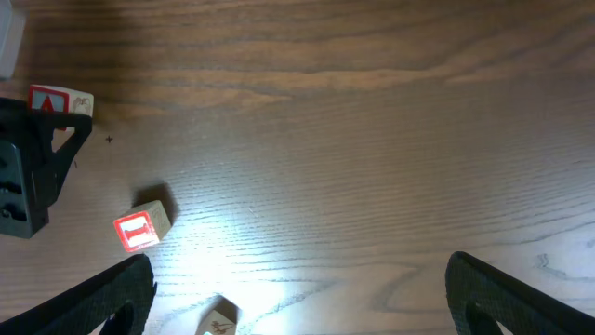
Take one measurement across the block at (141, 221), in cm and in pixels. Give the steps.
Physical size ≈ 3.3 cm
Opposite edges: (135, 208), (151, 244)
Size in pixels = √((151 − 135)² + (244 − 208)²) = 39 px
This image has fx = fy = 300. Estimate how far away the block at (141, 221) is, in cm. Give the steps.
Distance from the camera = focal length × physical size ÷ size in pixels = 300 × 3.3 ÷ 39 = 25.4 cm
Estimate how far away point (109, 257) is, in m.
0.282
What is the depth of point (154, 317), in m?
0.297
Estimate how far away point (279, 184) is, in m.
0.277
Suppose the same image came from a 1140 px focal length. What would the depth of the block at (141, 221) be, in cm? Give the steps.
Distance from the camera = focal length × physical size ÷ size in pixels = 1140 × 3.3 ÷ 39 = 96.5 cm
